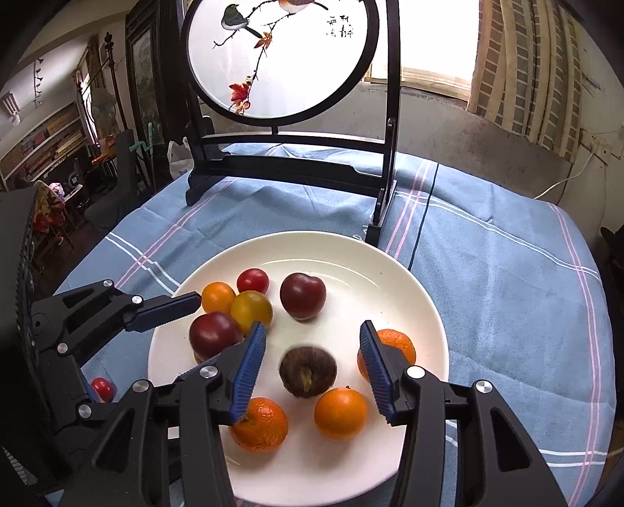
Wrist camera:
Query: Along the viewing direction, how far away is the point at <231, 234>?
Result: about 32.5 centimeters
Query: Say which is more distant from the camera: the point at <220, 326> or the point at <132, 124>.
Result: the point at <132, 124>
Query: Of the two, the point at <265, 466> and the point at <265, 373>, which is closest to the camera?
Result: the point at <265, 466>
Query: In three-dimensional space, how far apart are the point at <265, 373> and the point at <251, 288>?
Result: about 8.0 centimeters
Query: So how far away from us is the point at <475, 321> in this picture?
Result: about 20.8 centimeters
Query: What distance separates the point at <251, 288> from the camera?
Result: about 22.2 centimeters
